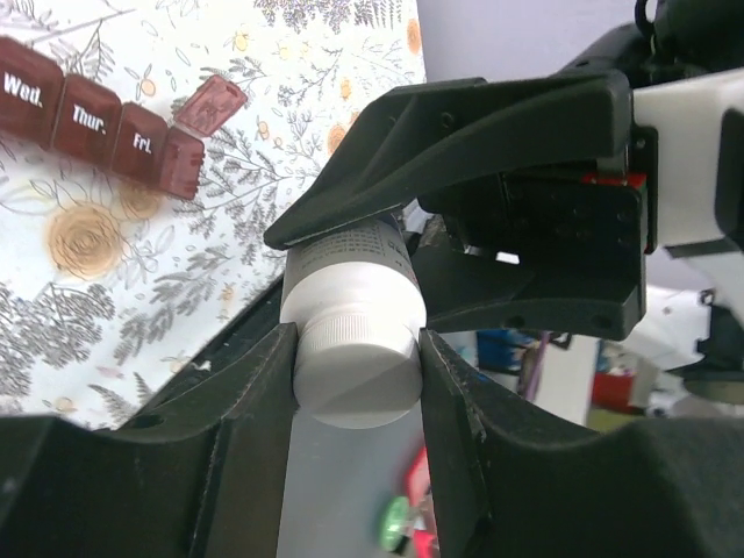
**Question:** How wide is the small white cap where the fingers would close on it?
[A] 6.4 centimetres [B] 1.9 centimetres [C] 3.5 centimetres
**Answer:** C

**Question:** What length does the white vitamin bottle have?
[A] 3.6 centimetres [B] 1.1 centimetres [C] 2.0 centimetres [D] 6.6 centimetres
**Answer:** D

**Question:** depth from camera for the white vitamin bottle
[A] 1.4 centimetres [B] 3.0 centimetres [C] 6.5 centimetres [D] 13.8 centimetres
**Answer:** D

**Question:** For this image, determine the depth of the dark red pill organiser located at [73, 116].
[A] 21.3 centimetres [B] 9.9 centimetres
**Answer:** A

